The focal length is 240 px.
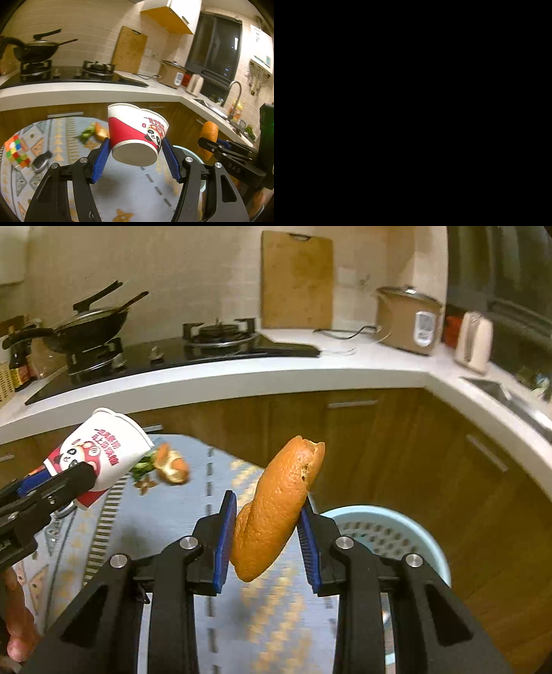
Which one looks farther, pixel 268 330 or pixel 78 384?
pixel 268 330

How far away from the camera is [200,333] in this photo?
0.610 m

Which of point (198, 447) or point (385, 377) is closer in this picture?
point (198, 447)

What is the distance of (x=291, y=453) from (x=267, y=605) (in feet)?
0.576

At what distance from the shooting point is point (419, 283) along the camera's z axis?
0.726m

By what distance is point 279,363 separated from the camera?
1.506ft

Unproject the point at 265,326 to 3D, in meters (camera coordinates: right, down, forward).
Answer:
(-0.041, -0.503, 0.872)

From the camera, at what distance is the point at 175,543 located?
2.91 inches

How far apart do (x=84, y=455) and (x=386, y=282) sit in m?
1.319

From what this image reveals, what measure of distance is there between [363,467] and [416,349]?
18.56 inches

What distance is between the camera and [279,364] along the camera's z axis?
1.492ft

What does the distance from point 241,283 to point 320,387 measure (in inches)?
25.36

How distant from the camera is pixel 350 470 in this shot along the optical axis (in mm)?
689

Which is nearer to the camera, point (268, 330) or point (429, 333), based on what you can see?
point (429, 333)

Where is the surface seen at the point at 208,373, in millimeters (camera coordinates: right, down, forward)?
(-123, -141, 407)

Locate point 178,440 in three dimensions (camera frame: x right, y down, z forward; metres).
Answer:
(-0.176, -0.016, 0.402)

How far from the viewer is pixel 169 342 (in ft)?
2.164

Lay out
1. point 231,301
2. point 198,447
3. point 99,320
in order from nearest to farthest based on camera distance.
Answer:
point 198,447 < point 99,320 < point 231,301

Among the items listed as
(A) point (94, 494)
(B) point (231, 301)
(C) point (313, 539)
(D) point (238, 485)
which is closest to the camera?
(C) point (313, 539)

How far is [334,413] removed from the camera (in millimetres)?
544

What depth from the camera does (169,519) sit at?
274 mm

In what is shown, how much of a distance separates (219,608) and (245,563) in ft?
0.474

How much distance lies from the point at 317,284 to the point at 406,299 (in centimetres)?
40.0
